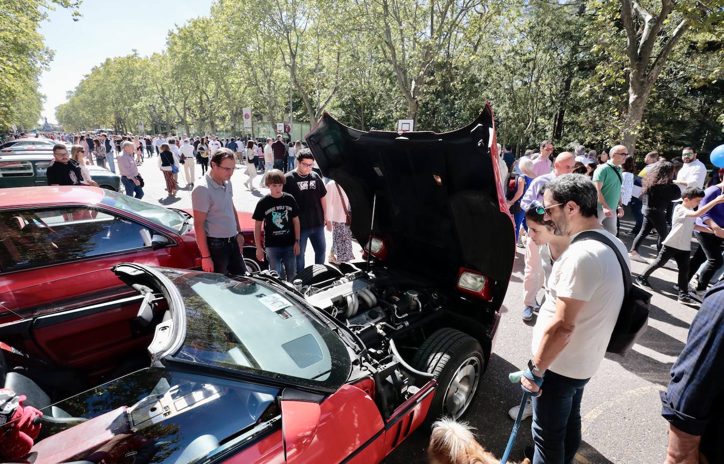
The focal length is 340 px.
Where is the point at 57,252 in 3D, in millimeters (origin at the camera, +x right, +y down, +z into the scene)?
(-2688, 179, 3000)

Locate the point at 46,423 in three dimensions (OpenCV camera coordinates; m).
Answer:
(-1.44, 0.87, 1.55)

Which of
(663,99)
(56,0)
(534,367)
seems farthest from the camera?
(663,99)

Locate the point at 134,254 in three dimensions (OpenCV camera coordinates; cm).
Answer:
(-227, 23, 340)

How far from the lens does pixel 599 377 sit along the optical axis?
3246 mm

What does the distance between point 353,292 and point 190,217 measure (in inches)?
112

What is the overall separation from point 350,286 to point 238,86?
37847mm

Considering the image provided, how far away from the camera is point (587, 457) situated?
240 centimetres

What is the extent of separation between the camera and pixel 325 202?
189 inches

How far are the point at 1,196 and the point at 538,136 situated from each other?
86.4ft

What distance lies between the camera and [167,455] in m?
1.38

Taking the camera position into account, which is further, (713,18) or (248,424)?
(713,18)

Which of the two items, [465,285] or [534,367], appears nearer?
[534,367]

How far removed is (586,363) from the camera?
1.74 meters

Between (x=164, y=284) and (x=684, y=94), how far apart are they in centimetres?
2463

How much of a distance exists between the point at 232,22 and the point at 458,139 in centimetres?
2371

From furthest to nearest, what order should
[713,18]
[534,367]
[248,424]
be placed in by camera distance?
[713,18] → [534,367] → [248,424]

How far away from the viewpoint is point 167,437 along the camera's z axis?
1.44 metres

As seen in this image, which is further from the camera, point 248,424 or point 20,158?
point 20,158

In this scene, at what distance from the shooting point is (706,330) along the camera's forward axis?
1.24 metres

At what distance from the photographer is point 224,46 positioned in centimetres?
2467

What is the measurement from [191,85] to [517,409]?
45.4 meters

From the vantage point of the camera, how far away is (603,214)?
5.17 m
